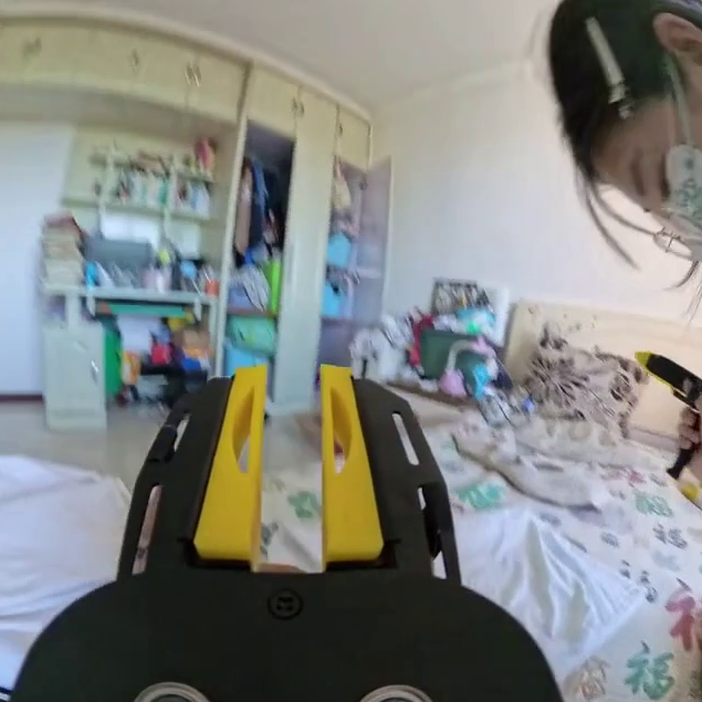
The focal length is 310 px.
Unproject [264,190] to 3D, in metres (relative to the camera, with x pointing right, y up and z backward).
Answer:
(-0.698, 1.392, -2.412)

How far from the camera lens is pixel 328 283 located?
296.6cm

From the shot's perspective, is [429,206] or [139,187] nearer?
[139,187]

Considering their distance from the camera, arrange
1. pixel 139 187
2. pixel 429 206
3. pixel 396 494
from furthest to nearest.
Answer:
pixel 429 206, pixel 139 187, pixel 396 494

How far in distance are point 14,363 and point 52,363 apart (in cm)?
54.8

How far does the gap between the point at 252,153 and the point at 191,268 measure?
1197mm

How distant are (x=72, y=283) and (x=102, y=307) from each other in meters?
0.30

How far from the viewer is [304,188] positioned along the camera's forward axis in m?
2.49

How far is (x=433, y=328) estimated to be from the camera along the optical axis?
2172 mm

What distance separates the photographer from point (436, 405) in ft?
6.10

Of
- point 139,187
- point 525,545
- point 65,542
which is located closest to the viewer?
point 65,542

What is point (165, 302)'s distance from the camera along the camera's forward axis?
2150 mm

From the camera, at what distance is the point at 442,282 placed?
2.57 metres

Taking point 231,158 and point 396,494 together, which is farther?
point 231,158

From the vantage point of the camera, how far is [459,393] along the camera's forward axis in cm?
190.8

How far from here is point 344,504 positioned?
0.230 feet

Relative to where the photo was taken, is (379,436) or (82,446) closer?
(379,436)

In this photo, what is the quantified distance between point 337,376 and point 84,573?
42.4 cm

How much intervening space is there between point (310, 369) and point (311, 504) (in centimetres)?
217.4

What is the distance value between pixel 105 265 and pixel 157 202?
675mm

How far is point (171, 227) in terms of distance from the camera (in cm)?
221.9

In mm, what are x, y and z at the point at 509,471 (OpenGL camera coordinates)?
(543, -391, -942)

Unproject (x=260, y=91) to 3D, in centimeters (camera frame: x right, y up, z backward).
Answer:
(-65.3, 220.2, -201.1)
